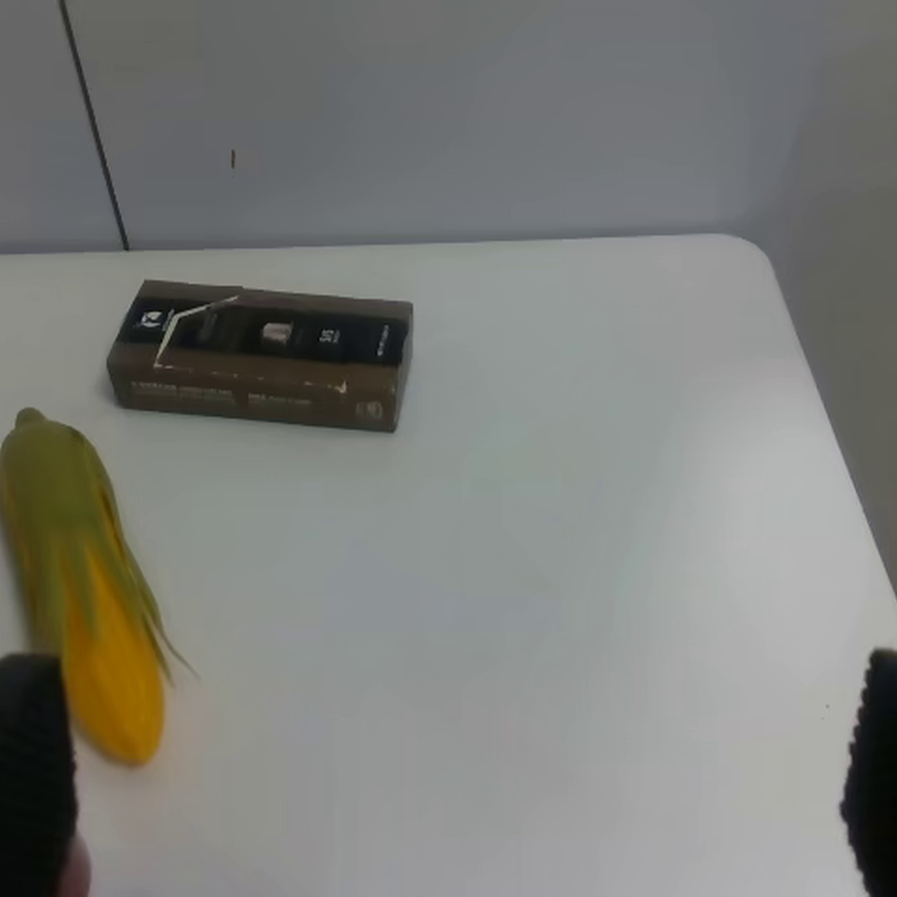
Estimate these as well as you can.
To pick up the corn, how wide is it across?
My estimate is 4.9 cm.

Depth of the corn from the viewer?
Roughly 47.3 cm from the viewpoint.

